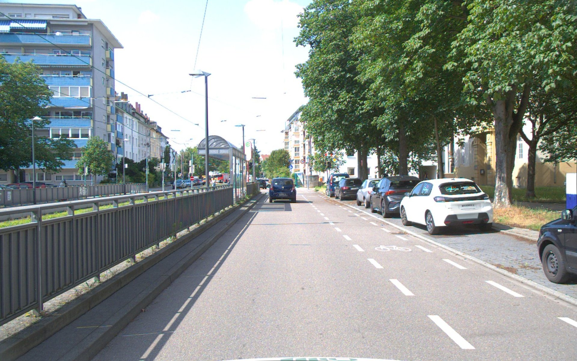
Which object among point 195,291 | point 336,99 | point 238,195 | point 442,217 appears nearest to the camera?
point 195,291

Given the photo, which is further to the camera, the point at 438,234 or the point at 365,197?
the point at 365,197

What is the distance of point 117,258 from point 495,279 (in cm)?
568

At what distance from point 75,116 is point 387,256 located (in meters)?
67.4

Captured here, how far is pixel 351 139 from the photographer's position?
109 ft

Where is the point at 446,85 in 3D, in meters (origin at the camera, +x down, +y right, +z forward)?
(-3.80, 6.66, 21.13)

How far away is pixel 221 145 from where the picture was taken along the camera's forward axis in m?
27.4

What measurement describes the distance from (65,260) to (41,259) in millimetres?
447

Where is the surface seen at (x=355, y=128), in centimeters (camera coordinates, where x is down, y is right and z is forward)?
(-277, 371, 2875)

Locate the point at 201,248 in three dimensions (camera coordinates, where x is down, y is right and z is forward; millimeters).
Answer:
(1387, -1894, 9980)

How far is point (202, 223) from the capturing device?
13.2m

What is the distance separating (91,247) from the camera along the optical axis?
18.7 ft

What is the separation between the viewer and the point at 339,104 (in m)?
29.4

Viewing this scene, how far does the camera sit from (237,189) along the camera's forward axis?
23.8m

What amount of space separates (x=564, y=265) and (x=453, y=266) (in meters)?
1.99

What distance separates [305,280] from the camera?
7.36 m

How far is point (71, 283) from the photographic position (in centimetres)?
509

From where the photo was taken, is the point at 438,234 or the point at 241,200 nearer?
the point at 438,234

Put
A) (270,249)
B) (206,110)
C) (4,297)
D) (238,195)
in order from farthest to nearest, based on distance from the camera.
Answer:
(238,195) → (206,110) → (270,249) → (4,297)

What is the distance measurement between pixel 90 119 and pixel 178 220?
207 feet

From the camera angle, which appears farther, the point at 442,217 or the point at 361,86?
the point at 361,86

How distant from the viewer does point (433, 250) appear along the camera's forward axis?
1058cm

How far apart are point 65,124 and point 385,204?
2353 inches
